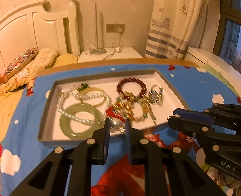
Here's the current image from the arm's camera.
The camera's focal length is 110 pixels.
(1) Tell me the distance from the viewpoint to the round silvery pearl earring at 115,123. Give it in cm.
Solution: Roughly 12.4 centimeters.
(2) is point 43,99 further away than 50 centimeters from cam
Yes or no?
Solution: No.
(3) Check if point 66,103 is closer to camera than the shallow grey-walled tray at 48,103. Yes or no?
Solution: No.
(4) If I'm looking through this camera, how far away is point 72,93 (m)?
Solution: Roughly 0.224 meters.
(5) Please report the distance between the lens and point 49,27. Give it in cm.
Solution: Roughly 63.8 centimeters.
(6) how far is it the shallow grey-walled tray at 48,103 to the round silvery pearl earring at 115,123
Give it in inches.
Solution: Roughly 6.5 inches.
